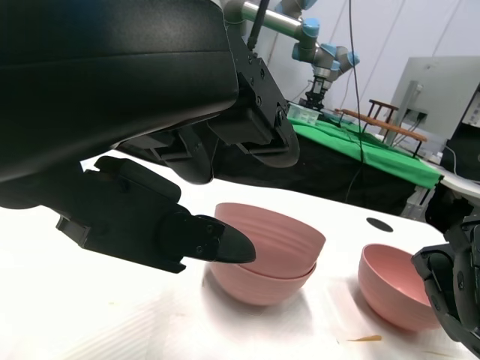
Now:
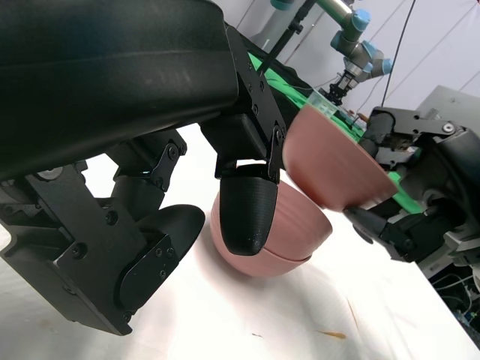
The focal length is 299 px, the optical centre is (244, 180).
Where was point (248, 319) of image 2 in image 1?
[270, 349]
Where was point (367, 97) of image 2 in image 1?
[345, 94]
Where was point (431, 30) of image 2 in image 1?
[383, 12]
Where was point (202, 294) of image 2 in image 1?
[216, 338]
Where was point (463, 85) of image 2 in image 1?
[433, 49]
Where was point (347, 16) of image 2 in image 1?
[298, 28]
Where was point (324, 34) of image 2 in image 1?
[285, 50]
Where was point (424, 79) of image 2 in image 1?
[394, 56]
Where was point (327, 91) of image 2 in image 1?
[305, 99]
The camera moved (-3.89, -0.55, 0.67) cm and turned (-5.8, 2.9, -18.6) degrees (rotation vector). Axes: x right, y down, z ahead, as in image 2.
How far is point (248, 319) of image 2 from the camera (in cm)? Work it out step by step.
Match in image 1: (270, 349)
Lens distortion: small
Corrected for the turn = (270, 349) rotated by (5.8, -2.9, 18.6) degrees = (206, 309)
Disparity in x = 206 - 248 = -42 px
Pixels from centre = 206 - 244 = -38 px
Depth = (focal length * move right - pixels from centre * move ahead) / disparity = (299 * (-3.89) - (-38) * 0.67) / (-42) = (-1163.11 - (-25.46)) / (-42) = -1137.65 / (-42) = 27.1 cm
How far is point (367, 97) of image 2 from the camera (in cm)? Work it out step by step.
Match in image 1: (345, 94)
Lens distortion: small
Corrected for the turn = (345, 94) rotated by (5.8, -2.9, 18.6) degrees = (358, 98)
Disparity in x = 358 - 367 = -9 px, too small to triangulate
Depth ≈ 204.3 cm
